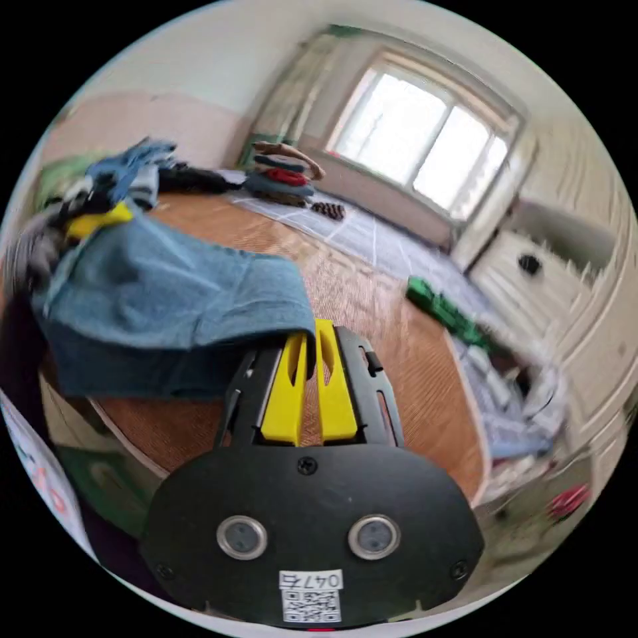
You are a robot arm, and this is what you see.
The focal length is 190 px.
Prompt: How far away from the viewer does the surface at (x=306, y=270) sit? Use m. Return JSON.
Response: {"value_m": 0.653}

Prompt: How far away from the viewer does the surface at (x=329, y=464) sit? Use m. Return JSON.
Response: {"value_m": 0.046}

Prompt: How far away from the viewer does the surface at (x=324, y=453) sit? Use m. Return JSON.
Response: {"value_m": 0.049}

Prompt: How far away from the viewer does the surface at (x=333, y=209) sit? Use m. Return JSON.
Response: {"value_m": 1.358}

Prompt: How far away from the viewer does the surface at (x=368, y=474) sit? Use m. Return JSON.
Response: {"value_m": 0.043}

Prompt: How far away from the viewer does the surface at (x=287, y=476) sit? Use m. Return JSON.
Response: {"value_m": 0.043}

